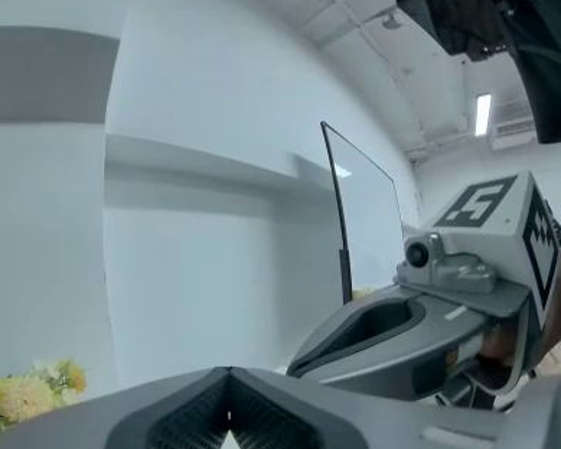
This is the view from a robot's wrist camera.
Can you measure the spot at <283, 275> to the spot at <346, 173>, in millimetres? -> 559 millimetres
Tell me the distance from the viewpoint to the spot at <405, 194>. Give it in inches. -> 131.7 inches
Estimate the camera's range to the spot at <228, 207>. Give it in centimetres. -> 86.1 centimetres
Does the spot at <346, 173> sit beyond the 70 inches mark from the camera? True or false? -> False
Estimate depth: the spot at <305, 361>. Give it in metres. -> 0.100 metres
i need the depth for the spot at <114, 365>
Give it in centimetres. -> 29.8 centimetres
